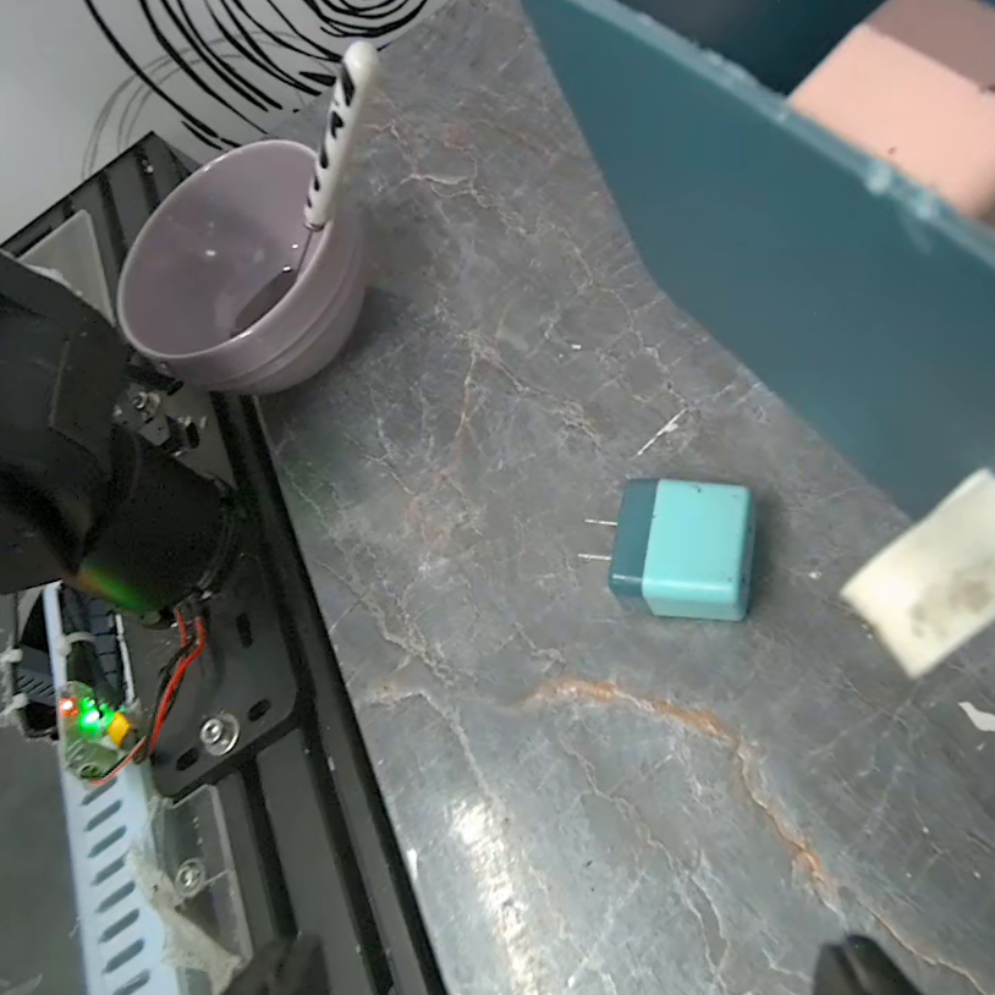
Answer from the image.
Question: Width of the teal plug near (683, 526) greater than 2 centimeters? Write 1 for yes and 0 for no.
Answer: 1

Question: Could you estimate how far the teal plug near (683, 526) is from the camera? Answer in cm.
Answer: 27.8 centimeters

